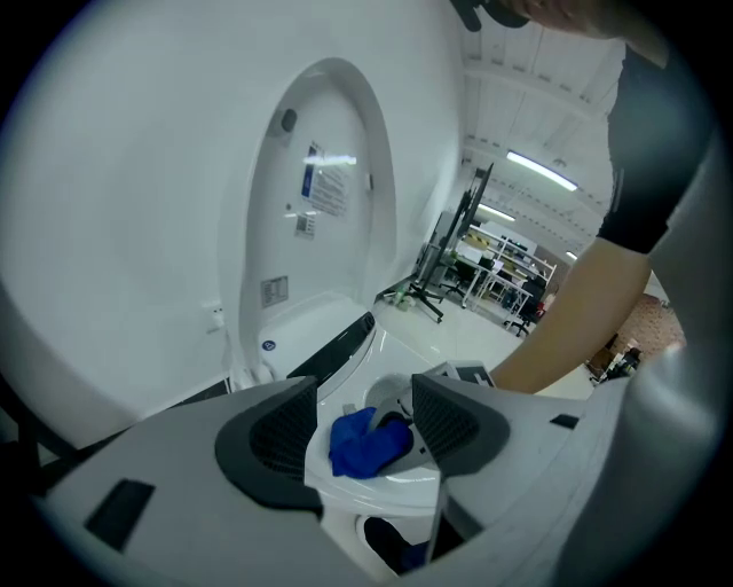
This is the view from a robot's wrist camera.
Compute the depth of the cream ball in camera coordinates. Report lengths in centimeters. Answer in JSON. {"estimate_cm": null}
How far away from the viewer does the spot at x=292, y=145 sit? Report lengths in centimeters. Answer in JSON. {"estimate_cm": 17.5}
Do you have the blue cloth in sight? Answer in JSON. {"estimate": true}
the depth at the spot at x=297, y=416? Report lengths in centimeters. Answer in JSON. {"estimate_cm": 6.8}
